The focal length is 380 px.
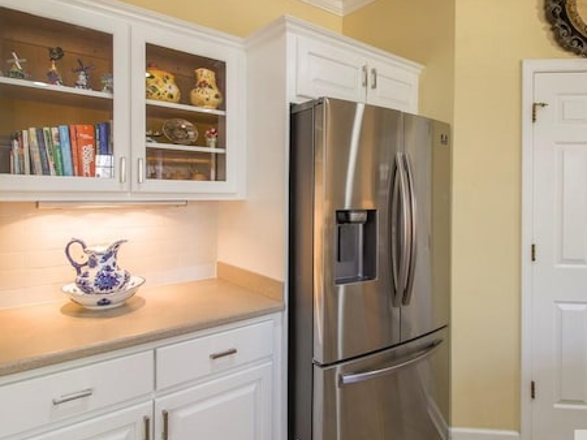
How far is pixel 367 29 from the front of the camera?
8.46 ft

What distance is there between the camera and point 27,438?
3.71ft

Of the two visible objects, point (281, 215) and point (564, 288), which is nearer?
point (281, 215)

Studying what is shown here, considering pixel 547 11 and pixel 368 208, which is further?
pixel 547 11

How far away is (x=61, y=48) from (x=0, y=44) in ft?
0.66

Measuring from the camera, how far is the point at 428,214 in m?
1.96

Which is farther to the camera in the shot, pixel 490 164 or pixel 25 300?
pixel 490 164

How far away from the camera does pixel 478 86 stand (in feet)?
6.86

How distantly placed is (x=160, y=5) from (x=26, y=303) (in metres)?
1.59

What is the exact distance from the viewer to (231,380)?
5.07 ft

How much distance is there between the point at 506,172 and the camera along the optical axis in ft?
6.84

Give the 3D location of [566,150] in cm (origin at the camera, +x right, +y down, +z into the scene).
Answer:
(148, -38, 203)

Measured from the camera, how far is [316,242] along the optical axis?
157 centimetres

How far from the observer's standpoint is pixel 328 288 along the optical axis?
5.20ft

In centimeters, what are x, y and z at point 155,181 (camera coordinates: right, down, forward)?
(-60, -17, 163)

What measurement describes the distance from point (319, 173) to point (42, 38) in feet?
3.86

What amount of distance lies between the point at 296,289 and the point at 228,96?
38.8 inches

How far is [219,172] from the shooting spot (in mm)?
1844

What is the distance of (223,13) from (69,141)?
1.23 meters

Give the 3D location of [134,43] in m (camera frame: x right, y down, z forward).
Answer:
(-0.66, -0.73, 1.52)

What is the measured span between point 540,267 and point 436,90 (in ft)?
3.76
